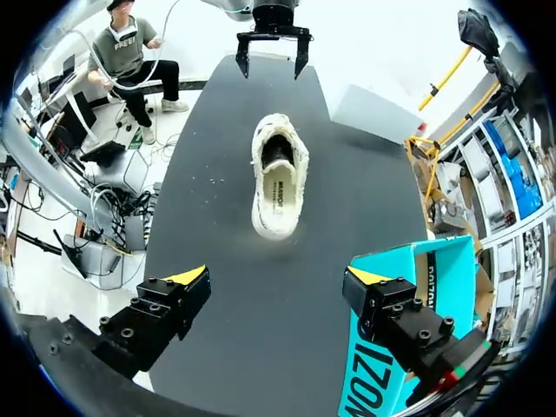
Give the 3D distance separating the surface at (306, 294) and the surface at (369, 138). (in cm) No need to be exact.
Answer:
47 centimeters
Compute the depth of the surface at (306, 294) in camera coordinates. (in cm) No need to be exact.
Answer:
29 centimeters
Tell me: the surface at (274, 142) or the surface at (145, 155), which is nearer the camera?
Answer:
the surface at (274, 142)
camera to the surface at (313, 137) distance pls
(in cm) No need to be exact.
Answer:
43 centimeters
